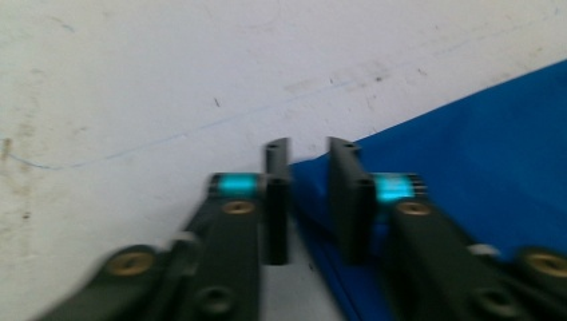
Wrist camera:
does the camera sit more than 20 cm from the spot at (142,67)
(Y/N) N.
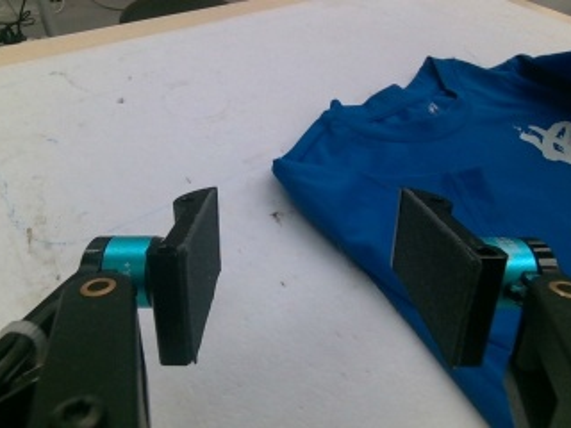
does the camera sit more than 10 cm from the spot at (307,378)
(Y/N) Y.
